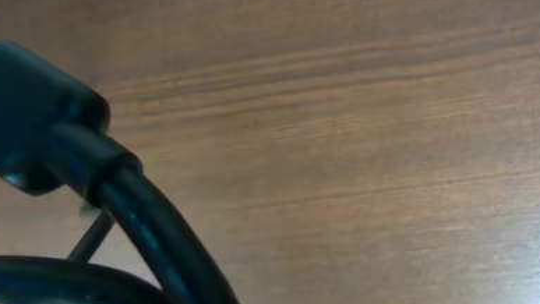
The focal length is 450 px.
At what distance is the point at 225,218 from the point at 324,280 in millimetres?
87

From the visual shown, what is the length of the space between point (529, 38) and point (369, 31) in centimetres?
10.2

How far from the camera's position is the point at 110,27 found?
359 millimetres

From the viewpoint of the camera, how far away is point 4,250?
0.398 m

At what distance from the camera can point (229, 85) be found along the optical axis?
0.335 m

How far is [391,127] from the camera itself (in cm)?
30.5

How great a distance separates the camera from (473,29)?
28.8 cm

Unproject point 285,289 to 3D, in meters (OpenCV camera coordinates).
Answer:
(0.012, 0.103, 0.332)

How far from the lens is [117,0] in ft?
1.168

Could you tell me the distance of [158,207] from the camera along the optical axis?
7.5 cm

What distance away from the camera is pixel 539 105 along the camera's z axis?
0.278 m

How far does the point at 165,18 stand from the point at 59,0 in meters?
0.089

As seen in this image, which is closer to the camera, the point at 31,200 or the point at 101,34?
the point at 101,34

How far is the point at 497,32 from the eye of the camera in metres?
0.284

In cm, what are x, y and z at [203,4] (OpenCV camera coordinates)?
(-4.6, -10.4, 33.8)

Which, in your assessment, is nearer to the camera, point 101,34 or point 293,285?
point 293,285

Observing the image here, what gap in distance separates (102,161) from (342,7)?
0.264 metres

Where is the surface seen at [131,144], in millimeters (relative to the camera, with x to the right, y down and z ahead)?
(-105, -5, 360)

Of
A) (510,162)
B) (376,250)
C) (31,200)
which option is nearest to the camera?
(510,162)

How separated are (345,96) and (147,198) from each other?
0.252 meters

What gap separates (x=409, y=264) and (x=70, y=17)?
0.313m

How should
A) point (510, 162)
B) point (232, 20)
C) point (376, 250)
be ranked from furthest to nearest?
point (232, 20) > point (376, 250) > point (510, 162)

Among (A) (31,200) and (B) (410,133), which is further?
(A) (31,200)
